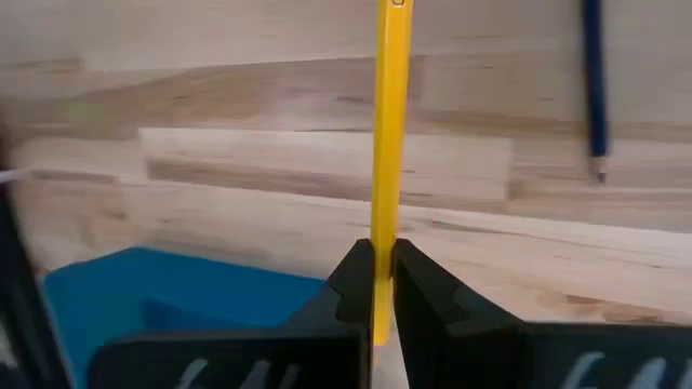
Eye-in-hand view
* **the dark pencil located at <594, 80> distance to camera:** 16.6 centimeters
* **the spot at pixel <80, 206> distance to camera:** 34.5 centimeters
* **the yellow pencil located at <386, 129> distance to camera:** 8.8 centimeters
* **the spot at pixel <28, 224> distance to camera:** 38.8 centimeters
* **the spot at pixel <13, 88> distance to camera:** 32.8 centimeters
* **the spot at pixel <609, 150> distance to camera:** 17.3 centimeters
